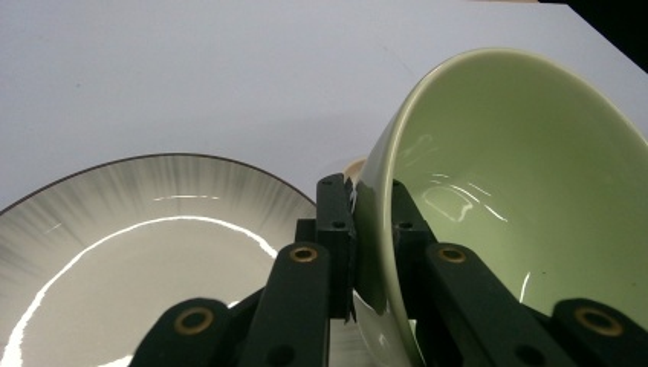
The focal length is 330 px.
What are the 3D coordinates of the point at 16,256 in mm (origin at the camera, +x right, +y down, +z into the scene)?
(-132, 32, 142)

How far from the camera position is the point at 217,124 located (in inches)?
9.08

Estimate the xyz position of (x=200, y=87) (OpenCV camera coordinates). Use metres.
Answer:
(-0.090, -0.071, 0.245)

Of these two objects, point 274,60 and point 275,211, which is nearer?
point 275,211

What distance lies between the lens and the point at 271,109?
0.252 m

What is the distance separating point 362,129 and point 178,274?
0.559 ft

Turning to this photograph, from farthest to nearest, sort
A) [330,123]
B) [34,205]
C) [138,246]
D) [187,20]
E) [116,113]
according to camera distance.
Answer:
[187,20] > [330,123] > [116,113] > [138,246] > [34,205]

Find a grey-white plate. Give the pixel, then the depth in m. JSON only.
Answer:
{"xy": [113, 245], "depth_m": 0.166}

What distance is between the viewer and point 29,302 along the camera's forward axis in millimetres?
143

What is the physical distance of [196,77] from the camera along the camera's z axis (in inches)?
9.83

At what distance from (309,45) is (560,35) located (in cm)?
42.1

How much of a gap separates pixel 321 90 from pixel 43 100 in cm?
19.1

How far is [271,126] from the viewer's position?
0.243 meters

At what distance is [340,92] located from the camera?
11.21 inches

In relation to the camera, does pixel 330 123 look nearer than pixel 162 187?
No

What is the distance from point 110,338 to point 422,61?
0.344m

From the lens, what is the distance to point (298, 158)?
0.766 feet

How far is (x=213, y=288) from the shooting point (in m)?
0.169
